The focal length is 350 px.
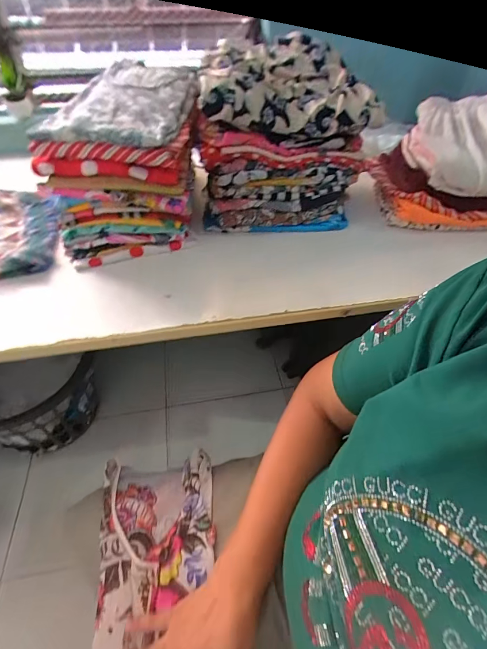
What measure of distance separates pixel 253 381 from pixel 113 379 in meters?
0.448

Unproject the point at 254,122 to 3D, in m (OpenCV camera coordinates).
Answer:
(0.016, -0.289, 0.494)

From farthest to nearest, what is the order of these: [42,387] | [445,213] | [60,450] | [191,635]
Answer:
[60,450]
[42,387]
[445,213]
[191,635]

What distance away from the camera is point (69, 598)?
81.4 centimetres

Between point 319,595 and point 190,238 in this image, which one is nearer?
point 319,595

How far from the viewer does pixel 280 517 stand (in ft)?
1.239

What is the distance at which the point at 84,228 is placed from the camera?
1.694 ft

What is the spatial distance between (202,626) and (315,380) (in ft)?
0.886

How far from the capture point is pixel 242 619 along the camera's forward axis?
337 millimetres

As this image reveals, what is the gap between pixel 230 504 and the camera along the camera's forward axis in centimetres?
43.6

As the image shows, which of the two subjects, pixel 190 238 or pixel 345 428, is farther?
pixel 190 238

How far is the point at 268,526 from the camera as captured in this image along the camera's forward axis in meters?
0.374

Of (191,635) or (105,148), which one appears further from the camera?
(105,148)

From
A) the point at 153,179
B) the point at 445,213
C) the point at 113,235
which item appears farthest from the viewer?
the point at 445,213

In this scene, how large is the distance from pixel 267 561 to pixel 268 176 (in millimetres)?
513

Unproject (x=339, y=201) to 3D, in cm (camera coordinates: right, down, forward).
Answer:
(16.4, -21.1, 59.0)

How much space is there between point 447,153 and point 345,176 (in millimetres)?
172

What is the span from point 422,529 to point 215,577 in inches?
9.60

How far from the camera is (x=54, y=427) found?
0.942 m

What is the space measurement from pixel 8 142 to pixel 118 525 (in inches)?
34.52

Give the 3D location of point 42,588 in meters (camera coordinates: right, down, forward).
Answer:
(-0.473, 0.622, 0.817)

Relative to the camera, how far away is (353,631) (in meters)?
0.220

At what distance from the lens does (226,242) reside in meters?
0.605
